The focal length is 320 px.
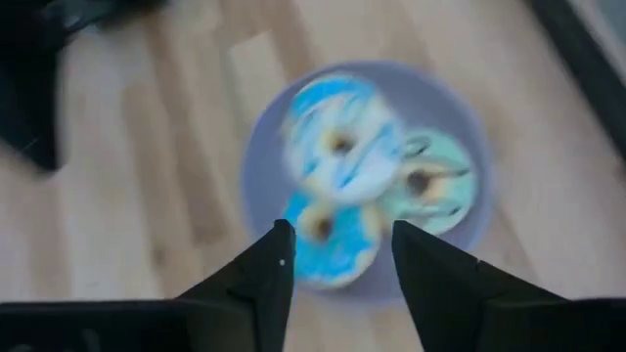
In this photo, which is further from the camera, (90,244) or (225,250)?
(90,244)

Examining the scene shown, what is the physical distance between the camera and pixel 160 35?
0.336m

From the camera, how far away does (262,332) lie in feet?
0.214

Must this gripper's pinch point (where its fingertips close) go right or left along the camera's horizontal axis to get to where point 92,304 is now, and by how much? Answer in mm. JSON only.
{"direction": "left", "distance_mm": 35}

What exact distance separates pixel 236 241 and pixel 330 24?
0.723 feet

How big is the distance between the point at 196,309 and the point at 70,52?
0.440 meters

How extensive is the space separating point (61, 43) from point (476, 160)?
0.875ft

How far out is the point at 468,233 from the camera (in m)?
0.226

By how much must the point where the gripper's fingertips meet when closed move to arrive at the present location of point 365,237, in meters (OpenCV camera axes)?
(0.026, 0.020, 0.103)

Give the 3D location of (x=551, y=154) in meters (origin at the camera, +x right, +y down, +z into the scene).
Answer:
(0.188, -0.020, 0.245)

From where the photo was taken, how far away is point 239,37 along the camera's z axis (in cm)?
31.8

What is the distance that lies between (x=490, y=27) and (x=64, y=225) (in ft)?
1.453

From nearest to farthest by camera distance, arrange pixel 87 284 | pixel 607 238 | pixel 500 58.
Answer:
1. pixel 607 238
2. pixel 500 58
3. pixel 87 284

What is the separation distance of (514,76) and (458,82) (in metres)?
0.044

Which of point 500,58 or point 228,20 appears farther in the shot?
point 228,20

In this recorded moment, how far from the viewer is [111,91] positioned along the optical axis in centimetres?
33.4

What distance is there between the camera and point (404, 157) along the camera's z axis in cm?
22.9

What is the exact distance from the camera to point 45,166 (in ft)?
0.506

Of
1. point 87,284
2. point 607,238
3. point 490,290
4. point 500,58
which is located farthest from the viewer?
point 87,284

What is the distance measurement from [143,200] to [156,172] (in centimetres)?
3.0

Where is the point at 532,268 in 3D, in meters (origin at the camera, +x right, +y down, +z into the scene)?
(0.165, 0.066, 0.233)

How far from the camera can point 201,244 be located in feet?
0.929

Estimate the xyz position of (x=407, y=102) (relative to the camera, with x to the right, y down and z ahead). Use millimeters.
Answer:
(80, -65, 263)

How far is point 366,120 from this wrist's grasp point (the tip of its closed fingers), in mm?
134

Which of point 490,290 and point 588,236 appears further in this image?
point 588,236

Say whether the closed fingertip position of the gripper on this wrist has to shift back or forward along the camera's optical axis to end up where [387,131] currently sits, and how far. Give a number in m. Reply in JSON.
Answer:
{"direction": "forward", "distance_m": 0.116}

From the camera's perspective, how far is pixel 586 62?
0.248 m
